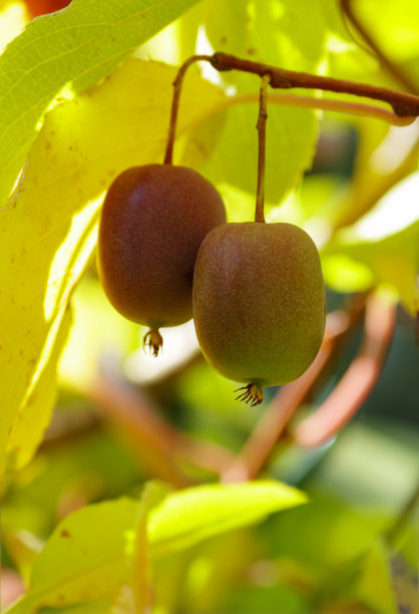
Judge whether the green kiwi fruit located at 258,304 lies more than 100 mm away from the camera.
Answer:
Yep.
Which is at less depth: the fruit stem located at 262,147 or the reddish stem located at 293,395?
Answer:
The fruit stem.
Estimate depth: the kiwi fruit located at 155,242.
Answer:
Roughly 230 mm.
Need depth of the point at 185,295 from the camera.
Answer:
Roughly 232 mm.
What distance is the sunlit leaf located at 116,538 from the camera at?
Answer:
Roughly 258 mm.
